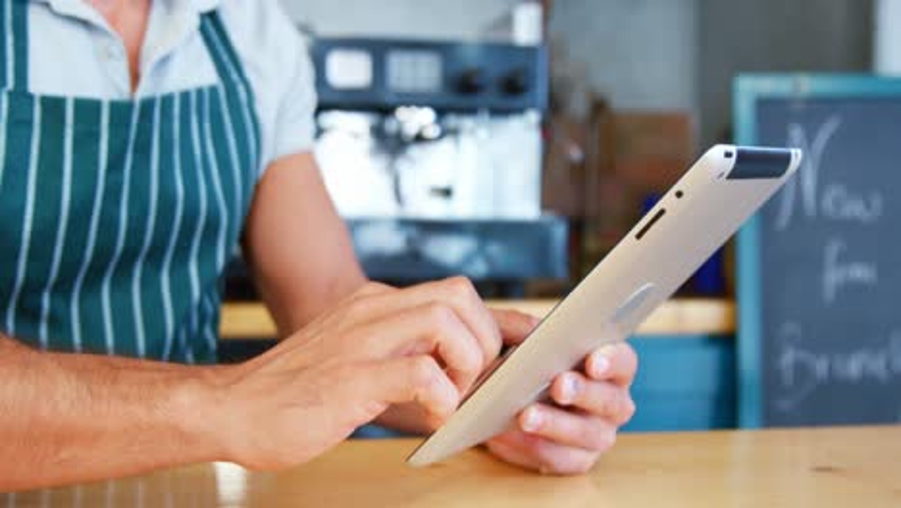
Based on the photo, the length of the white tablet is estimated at 0.230 m.
